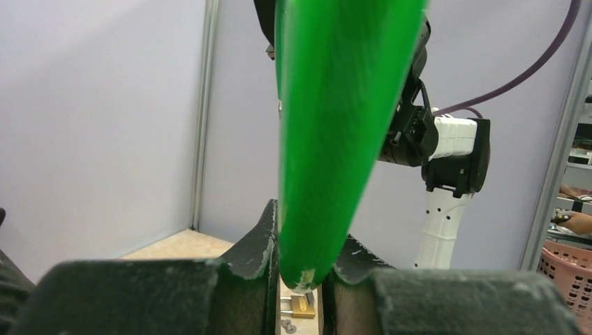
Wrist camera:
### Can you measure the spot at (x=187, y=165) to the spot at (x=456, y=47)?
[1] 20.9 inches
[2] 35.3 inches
[2]

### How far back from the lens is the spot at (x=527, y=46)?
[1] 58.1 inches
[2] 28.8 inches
[2]

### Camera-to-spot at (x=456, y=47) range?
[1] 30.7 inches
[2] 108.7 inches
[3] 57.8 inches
[1]

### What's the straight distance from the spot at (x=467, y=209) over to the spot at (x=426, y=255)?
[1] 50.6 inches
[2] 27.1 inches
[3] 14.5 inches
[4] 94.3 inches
[3]

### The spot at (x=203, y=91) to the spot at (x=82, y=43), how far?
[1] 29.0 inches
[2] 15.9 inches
[2]

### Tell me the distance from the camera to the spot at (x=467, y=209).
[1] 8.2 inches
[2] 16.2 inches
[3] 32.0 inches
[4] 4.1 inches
[3]

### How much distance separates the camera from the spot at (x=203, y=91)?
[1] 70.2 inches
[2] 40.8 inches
[2]

